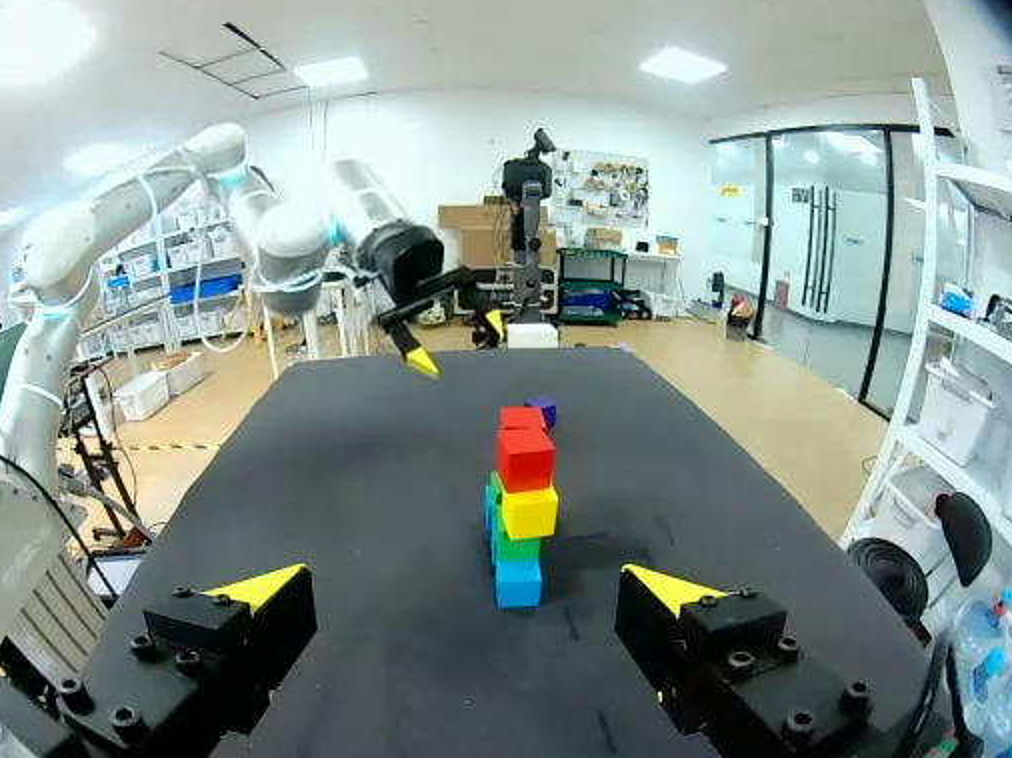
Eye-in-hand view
distance from the yellow cube near (529,513) to the red cube near (529,457) (inches)? Tell me briefly.

Roughly 1.5 in in a straight line.

how wide is the red cube near (529,457), more than 3 in? Reply YES or NO.

NO.

